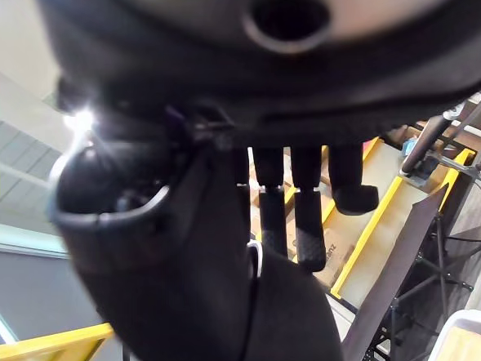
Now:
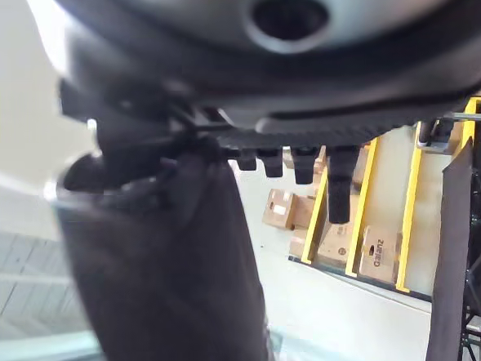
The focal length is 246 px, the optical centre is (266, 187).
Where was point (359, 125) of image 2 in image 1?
on the gripper
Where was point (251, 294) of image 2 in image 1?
moved
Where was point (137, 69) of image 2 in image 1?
on the gripper
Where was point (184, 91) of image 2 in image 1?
on the gripper
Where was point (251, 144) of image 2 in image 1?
on the gripper
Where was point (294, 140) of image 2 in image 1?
on the gripper
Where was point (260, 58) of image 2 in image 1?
on the gripper
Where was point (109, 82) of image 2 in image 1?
on the gripper
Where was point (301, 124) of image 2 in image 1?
on the gripper
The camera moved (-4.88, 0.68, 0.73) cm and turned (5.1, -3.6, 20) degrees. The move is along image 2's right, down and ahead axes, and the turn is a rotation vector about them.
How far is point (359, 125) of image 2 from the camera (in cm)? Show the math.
Same point in image 1: it moves with the camera, so can't triangulate
Estimated depth ~ 6.1 cm
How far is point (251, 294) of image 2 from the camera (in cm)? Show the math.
Same point in image 1: it moved, so can't triangulate
Estimated depth ~ 7.1 cm
